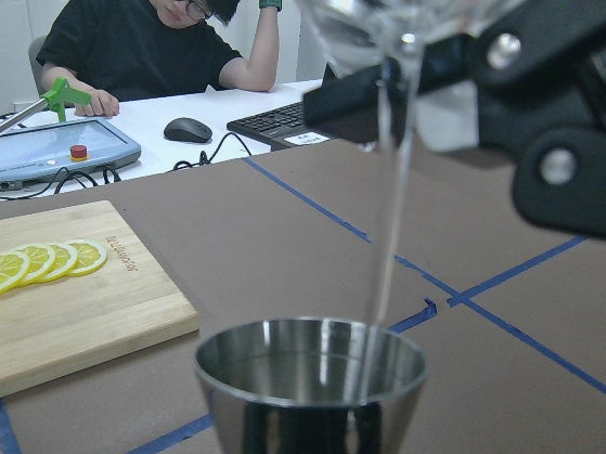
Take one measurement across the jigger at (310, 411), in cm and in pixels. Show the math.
Physical size: about 4.5 cm
Edge pixels: (208, 411), (414, 411)
Size in pixels = 414 - 208 = 206 px
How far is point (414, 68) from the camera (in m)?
0.089
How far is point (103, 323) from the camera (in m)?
0.400
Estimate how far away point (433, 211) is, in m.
0.643
